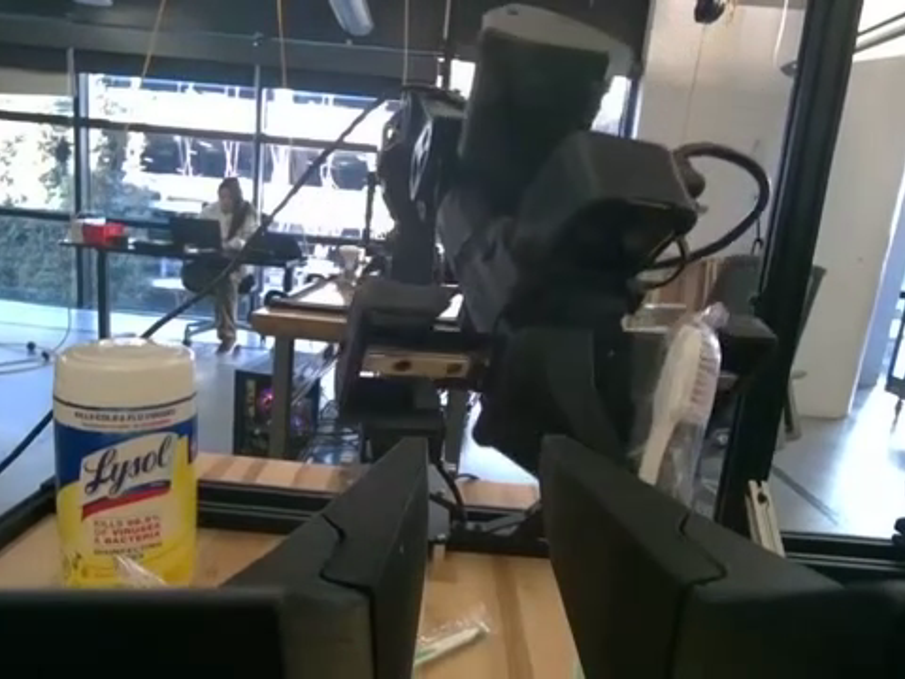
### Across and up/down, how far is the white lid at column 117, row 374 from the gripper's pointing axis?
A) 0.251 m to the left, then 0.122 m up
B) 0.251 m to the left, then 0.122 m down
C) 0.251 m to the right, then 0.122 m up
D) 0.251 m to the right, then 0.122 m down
B

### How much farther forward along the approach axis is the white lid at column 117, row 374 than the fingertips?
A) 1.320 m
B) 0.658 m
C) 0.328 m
C

